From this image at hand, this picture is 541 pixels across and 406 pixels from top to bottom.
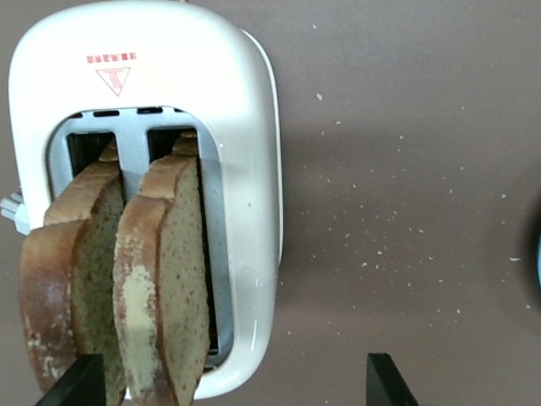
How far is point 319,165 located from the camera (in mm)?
381

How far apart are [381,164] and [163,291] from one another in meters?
0.259

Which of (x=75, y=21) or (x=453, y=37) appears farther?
(x=453, y=37)

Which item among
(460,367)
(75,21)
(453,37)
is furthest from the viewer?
(460,367)

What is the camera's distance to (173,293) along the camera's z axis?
0.179 metres

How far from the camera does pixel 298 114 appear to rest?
36.9 centimetres

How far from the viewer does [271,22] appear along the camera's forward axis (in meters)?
0.350

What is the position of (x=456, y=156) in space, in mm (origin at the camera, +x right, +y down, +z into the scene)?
(157, -39, 374)

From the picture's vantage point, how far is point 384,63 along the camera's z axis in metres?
0.356

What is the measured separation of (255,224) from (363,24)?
0.210 metres

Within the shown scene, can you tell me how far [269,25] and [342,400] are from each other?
359mm

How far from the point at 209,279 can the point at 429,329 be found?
0.264 meters

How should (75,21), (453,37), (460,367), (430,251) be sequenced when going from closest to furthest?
(75,21) → (453,37) → (430,251) → (460,367)

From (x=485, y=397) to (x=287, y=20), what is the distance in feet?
1.310

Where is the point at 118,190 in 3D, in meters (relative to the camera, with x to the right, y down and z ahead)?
(-0.077, -0.006, 0.224)

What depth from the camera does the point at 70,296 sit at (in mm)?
165

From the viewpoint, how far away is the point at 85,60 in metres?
0.205

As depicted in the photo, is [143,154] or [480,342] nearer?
[143,154]

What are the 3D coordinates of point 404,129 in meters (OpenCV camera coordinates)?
(0.111, -0.062, 0.370)

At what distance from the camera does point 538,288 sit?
1.325ft

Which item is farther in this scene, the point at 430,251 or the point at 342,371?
the point at 342,371

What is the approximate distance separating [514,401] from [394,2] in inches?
15.36

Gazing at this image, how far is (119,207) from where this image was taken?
0.224 m
